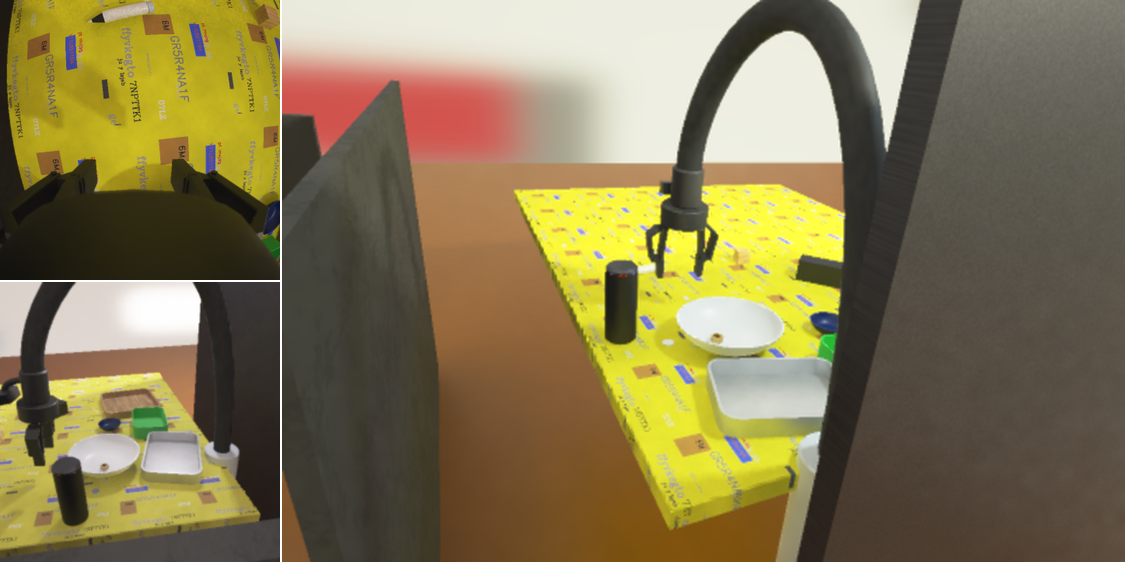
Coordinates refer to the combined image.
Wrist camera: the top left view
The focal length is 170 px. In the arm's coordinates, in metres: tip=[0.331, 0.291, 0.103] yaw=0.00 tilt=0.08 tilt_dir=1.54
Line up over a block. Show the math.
Block: pixel (267, 17)
Going straight down, the gripper lands at: (133, 152)
Error right in the picture ≈ 0.215 m
Error up in the picture ≈ 0.214 m
Picture right, in the arm's axes = (cos(yaw), sin(yaw)) = (cos(0.00), sin(0.00)) = (1.000, 0.000)
Picture up, in the arm's axes = (-sin(yaw), cos(yaw)) = (0.000, 1.000)
Move = error right × picture right + error up × picture up = 0.215 × (1.000, 0.000) + 0.214 × (0.000, 1.000) = (0.215, 0.214) m
Goal = tip + move = (0.331, 0.291) + (0.215, 0.214) = (0.546, 0.505) m
Distance to move = √(0.215² + 0.214²) = 0.303 m
Lined up to begin with (within 0.02 m)? 0.303 ≥ 0.02, so no
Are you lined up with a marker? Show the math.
Marker: pixel (124, 12)
Going straight down, the gripper lands at: (133, 152)
Error right in the picture ≈ -0.010 m
Error up in the picture ≈ 0.182 m
Picture right, in the arm's axes = (cos(yaw), sin(yaw)) = (cos(0.00), sin(0.00)) = (1.000, 0.000)
Picture up, in the arm's axes = (-sin(yaw), cos(yaw)) = (0.000, 1.000)
Move = error right × picture right + error up × picture up = -0.010 × (1.000, 0.000) + 0.182 × (0.000, 1.000) = (-0.010, 0.182) m
Goal = tip + move = (0.331, 0.291) + (-0.010, 0.182) = (0.321, 0.473) m
Distance to move = √((-0.010)² + 0.182²) = 0.182 m
Lined up (within 0.02 m)? 0.182 ≥ 0.02, so no
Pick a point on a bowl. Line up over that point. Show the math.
Bowl: pixel (274, 215)
Going straight down, the gripper lands at: (133, 152)
Error right in the picture ≈ 0.280 m
Error up in the picture ≈ -0.138 m
Picture right, in the arm's axes = (cos(yaw), sin(yaw)) = (cos(0.00), sin(0.00)) = (1.000, 0.000)
Picture up, in the arm's axes = (-sin(yaw), cos(yaw)) = (0.000, 1.000)
Move = error right × picture right + error up × picture up = 0.280 × (1.000, 0.000) + (-0.138) × (0.000, 1.000) = (0.280, -0.138) m
Goal = tip + move = (0.331, 0.291) + (0.280, -0.138) = (0.611, 0.153) m
Distance to move = √(0.280² + (-0.138)²) = 0.312 m
Lined up to begin with (within 0.02 m)? 0.312 ≥ 0.02, so no
